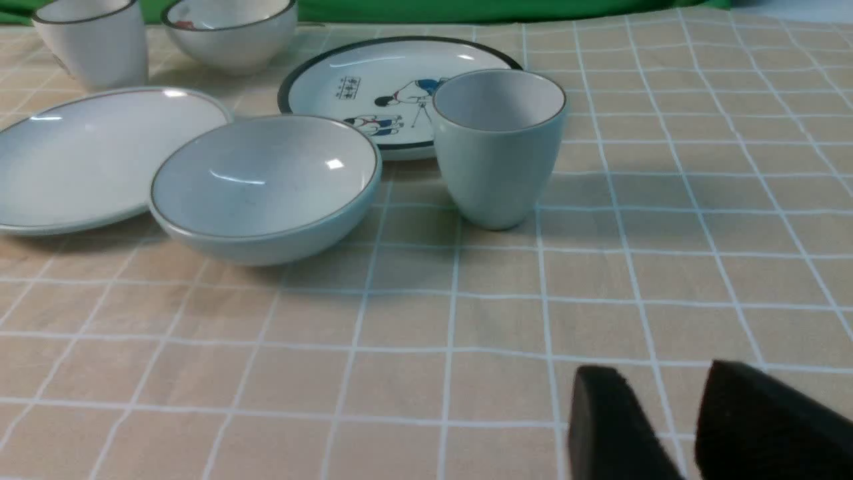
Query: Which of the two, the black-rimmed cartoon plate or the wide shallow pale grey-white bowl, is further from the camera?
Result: black-rimmed cartoon plate
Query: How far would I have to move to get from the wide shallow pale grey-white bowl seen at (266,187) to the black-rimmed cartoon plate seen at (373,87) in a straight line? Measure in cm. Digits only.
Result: 15.6
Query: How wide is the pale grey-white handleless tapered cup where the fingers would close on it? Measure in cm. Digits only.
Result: 6.7
